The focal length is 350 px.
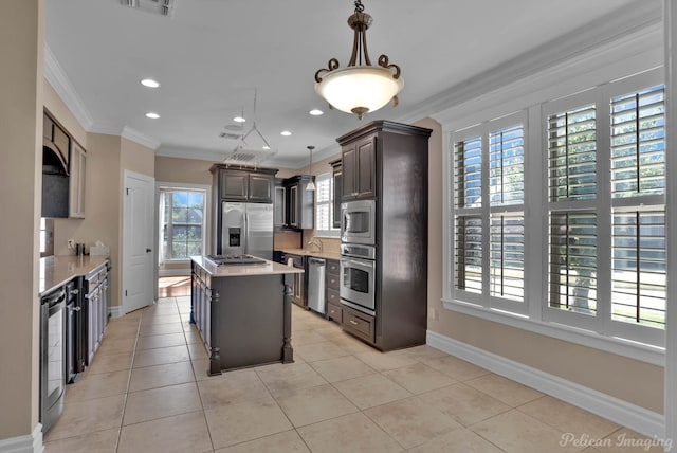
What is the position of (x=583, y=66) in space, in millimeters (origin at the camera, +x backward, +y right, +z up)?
(-2605, 1832, 1199)

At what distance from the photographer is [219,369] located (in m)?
3.15

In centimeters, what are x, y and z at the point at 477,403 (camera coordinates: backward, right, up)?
(-266, 106, -135)

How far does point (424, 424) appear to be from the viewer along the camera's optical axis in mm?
2363

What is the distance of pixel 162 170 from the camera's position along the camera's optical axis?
642 cm

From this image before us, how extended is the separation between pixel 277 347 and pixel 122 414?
1359mm

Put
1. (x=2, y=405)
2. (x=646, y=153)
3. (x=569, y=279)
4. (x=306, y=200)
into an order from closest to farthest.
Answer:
(x=2, y=405) → (x=646, y=153) → (x=569, y=279) → (x=306, y=200)

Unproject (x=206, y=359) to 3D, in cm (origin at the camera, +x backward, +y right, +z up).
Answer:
(-351, -133, -134)

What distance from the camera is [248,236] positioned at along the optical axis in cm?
644

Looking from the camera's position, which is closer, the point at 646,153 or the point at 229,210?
the point at 646,153

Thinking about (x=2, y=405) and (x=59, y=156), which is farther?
(x=59, y=156)

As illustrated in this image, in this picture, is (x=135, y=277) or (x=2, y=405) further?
(x=135, y=277)

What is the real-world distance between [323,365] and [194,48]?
3020 mm

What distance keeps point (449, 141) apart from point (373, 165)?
85 cm

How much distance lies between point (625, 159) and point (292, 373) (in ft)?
10.2

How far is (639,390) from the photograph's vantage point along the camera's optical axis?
232 centimetres

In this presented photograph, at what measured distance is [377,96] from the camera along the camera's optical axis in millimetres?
1853

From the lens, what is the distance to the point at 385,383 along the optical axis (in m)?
2.99

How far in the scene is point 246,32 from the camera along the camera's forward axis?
2.59 meters

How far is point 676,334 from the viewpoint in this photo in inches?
48.1

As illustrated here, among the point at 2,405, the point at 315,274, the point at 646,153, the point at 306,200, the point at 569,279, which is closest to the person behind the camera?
the point at 2,405

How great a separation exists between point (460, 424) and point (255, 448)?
1.36 meters

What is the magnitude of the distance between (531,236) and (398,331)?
1709 millimetres
